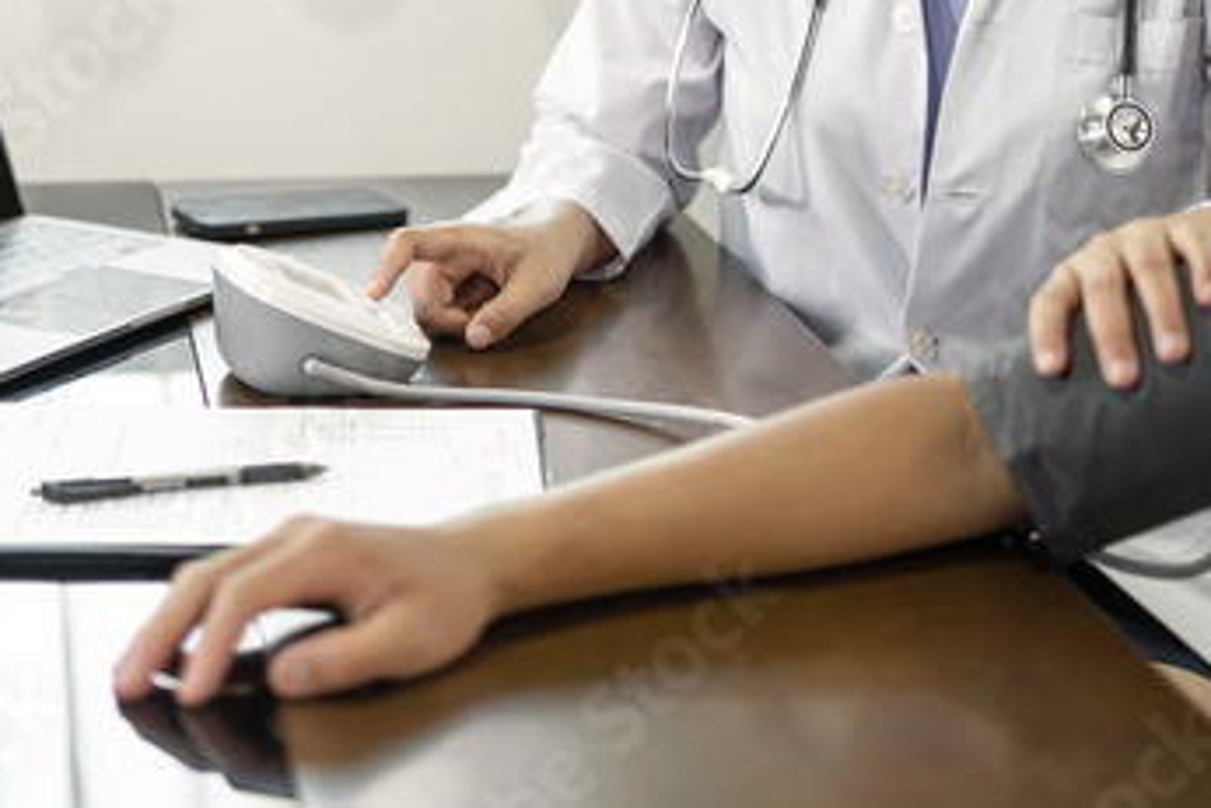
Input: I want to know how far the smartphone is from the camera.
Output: about 1.94 m
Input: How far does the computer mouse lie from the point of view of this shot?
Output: about 1.30 m
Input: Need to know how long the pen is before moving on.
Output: about 0.13 m
